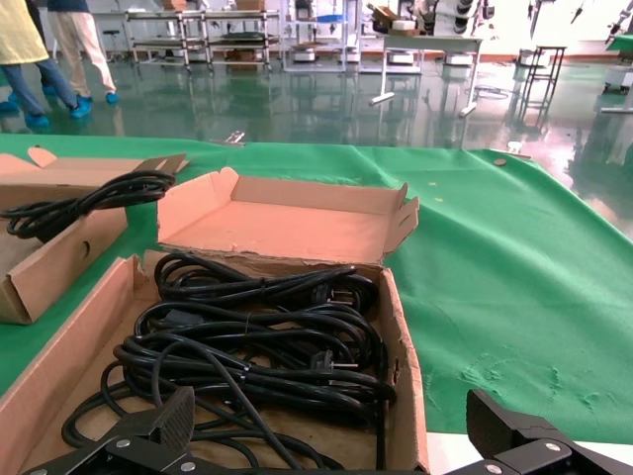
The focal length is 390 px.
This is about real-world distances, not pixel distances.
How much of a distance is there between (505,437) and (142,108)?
3852 mm

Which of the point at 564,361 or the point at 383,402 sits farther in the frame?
the point at 564,361

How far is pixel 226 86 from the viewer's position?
392.7cm

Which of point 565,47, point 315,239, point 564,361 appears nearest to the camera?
point 564,361

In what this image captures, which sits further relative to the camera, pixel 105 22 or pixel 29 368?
pixel 105 22

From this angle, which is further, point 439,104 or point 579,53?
point 579,53

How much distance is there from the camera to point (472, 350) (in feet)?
1.017

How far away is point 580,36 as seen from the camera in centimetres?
387.7

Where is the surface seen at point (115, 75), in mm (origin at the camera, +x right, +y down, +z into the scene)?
(-2356, -1896, 4446)

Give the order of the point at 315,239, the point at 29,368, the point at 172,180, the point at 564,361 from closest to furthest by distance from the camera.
1. the point at 29,368
2. the point at 564,361
3. the point at 172,180
4. the point at 315,239

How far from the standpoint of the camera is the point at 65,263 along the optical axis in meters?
0.375

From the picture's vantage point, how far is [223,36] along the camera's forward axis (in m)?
4.369

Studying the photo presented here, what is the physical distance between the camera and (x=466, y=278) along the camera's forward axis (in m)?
0.387

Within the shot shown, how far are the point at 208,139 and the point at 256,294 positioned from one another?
2656mm

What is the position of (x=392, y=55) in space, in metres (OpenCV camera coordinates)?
(0.775, -1.932, 4.059)

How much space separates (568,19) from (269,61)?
301.7 centimetres

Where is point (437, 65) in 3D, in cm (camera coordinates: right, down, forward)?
(134.3, -195.6, 434.1)

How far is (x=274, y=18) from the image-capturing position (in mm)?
4249

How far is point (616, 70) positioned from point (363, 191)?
13.896ft

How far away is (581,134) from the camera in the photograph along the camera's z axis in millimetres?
2706

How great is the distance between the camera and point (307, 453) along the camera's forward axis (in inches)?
8.94

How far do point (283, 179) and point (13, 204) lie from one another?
0.339 meters

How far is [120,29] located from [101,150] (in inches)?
204.51
